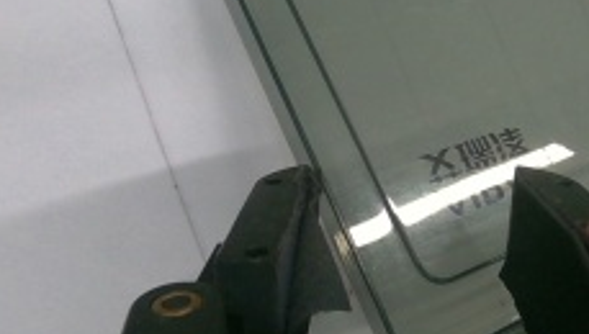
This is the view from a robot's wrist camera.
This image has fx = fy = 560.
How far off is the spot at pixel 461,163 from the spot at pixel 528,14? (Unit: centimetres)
Around 5.0 centimetres.
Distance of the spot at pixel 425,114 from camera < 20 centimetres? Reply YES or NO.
YES.
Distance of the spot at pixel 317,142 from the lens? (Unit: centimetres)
Around 13.0 centimetres.
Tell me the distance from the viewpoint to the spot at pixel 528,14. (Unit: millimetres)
Around 149 millimetres.
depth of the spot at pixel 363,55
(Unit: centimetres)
Around 13.8 centimetres.
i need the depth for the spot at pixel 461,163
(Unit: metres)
Around 0.134 metres.
